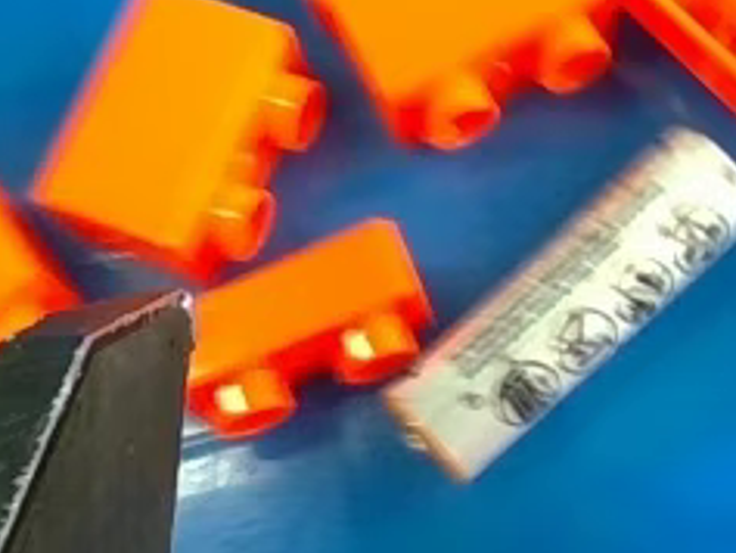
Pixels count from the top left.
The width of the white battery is 0.014 metres.
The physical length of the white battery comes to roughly 0.051 metres.
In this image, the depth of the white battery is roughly 0.145 metres.
